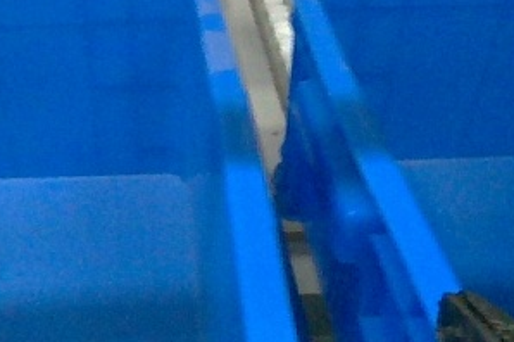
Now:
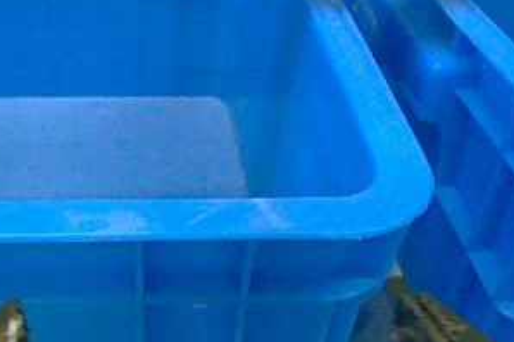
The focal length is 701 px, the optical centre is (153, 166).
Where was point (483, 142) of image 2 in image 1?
[394, 294]
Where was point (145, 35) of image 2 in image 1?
[101, 120]
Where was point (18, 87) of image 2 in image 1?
out of view
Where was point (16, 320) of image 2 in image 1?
on the gripper
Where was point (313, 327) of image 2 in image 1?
out of view
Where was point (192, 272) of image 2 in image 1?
out of view
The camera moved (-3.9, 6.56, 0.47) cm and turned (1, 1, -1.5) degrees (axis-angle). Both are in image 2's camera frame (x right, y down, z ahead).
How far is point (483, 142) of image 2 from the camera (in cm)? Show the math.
Same point in image 1: (394, 294)
Lens distortion: small
Without the rotation = (394, 294) rotated by (-1, -1, 1.5) degrees = (378, 312)
Parallax in y = 312 - 142 = 170 px
Pixels from centre = 312 - 166 = 146 px
Depth = (focal length × move down - pixels from centre × move ahead) / parallax = (701 × 6.56 - 146 × 0.47) / 170 = (4598.56 - 68.62) / 170 = 4529.94 / 170 = 26.6 cm
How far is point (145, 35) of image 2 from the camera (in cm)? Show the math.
Same point in image 1: (101, 120)
Lens distortion: small
Without the rotation = (101, 120) rotated by (-1, -1, 1.5) degrees = (90, 131)
Parallax in y = 131 - 35 = 96 px
Pixels from centre = 131 - 166 = -35 px
Depth = (focal length × move down - pixels from centre × move ahead) / parallax = (701 × 6.56 - (-35) × 0.47) / 96 = (4598.56 - (-16.45)) / 96 = 4615.01 / 96 = 48.1 cm
